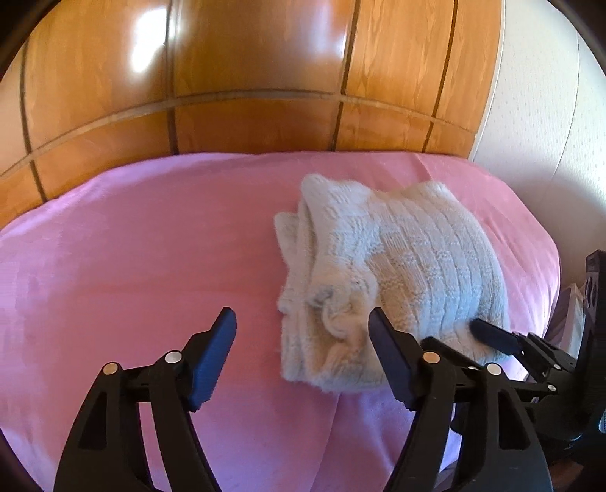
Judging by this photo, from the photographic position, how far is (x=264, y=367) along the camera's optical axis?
0.164m

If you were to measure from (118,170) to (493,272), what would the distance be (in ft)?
2.006

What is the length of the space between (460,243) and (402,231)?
67 mm

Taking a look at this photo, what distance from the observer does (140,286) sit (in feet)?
0.641

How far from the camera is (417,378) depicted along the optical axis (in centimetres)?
6.4

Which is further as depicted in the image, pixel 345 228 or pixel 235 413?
pixel 345 228

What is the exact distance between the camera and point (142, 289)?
193 millimetres

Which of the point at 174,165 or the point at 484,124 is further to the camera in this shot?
the point at 484,124

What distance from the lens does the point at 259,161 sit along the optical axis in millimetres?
420

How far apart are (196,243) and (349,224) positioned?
0.172m

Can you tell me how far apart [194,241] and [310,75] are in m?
0.425

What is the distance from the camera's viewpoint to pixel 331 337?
145 millimetres

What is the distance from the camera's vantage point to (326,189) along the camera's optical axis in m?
0.212

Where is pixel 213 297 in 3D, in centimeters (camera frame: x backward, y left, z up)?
(-20.4, 8.4, -4.2)

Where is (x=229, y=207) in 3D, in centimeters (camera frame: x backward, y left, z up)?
(-30.5, 10.1, 6.0)

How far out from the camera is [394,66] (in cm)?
43.5

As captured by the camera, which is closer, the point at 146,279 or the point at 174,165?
the point at 146,279
